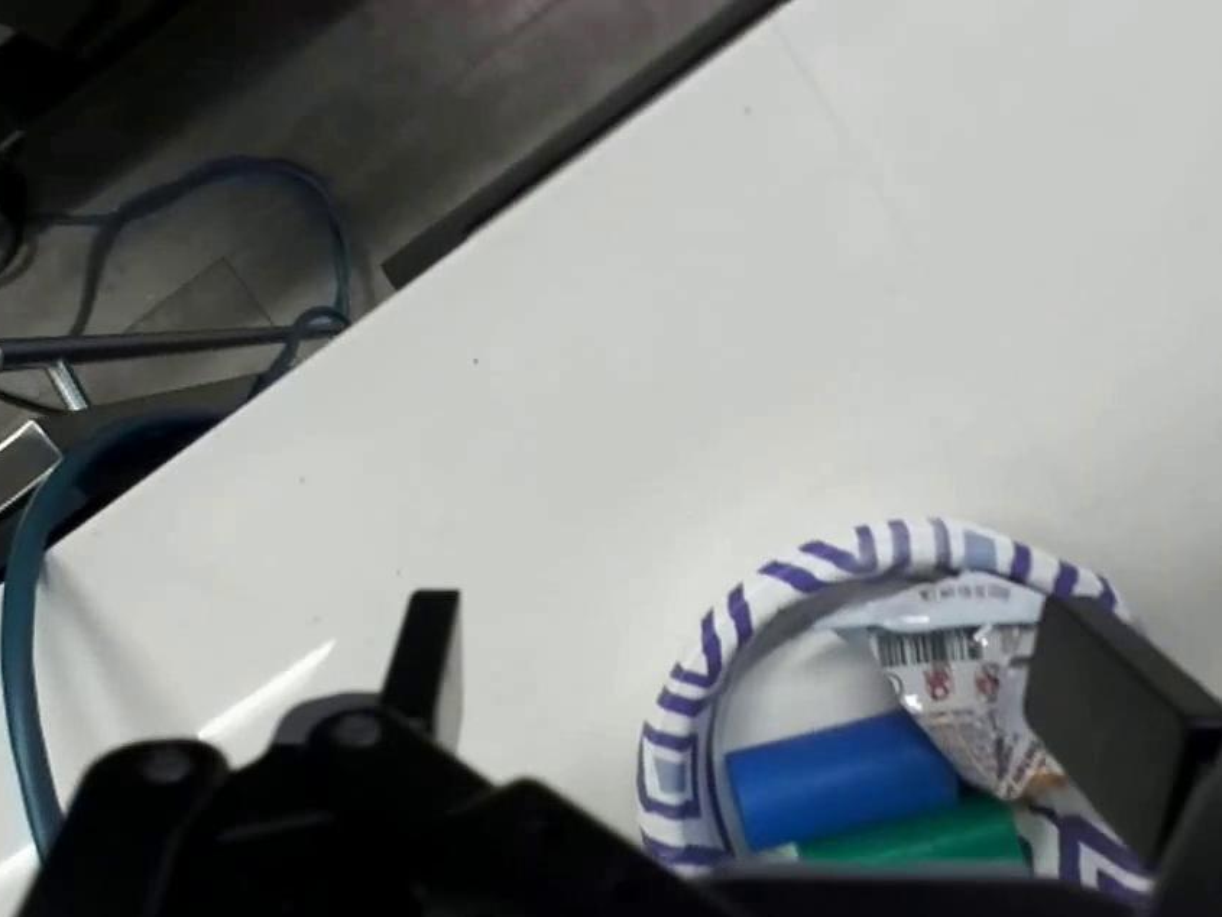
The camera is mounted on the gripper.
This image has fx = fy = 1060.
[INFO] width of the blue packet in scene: 3.0 cm
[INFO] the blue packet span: 6.0 cm
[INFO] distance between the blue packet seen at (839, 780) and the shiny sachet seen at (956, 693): 4.2 cm
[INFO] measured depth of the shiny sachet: 28.5 cm
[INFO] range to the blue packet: 30.3 cm
